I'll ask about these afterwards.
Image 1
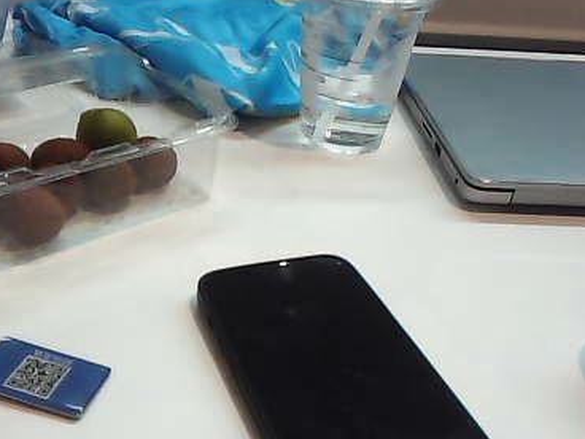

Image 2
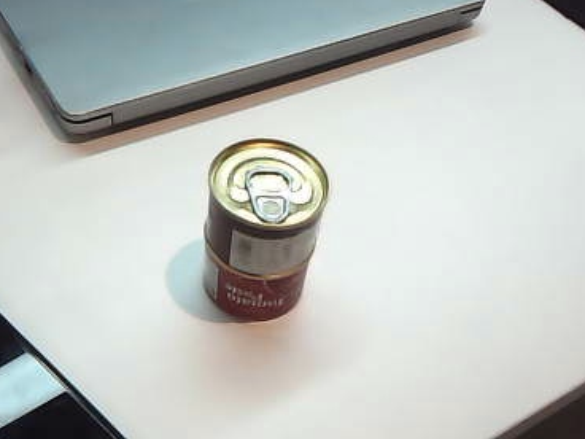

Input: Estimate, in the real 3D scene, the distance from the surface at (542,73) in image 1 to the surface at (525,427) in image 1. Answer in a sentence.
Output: That's roughly 0.388 metres.
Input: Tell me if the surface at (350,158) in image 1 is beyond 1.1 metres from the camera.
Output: No
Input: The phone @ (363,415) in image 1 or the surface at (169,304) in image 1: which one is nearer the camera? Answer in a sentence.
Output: Pretty sure it's the phone @ (363,415) in image 1.
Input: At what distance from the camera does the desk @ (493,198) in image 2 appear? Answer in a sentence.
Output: It's about 0.436 metres away.
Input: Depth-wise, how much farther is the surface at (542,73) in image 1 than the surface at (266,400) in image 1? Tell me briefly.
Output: Something like 0.331 metres.
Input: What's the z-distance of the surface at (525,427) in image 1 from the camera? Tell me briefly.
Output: About 0.296 metres.
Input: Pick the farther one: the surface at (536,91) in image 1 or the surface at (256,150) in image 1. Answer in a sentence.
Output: The surface at (536,91) in image 1, it's more distant.
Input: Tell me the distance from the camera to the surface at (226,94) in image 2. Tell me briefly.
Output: 0.471 metres from the camera.
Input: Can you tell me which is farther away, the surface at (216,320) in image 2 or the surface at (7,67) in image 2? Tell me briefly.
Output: the surface at (7,67) in image 2
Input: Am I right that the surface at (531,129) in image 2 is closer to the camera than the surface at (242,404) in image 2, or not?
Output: No
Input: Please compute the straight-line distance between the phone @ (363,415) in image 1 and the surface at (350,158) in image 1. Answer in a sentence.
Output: I get 0.245 metres.
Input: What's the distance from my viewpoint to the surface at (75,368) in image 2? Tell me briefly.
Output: Around 0.324 metres.
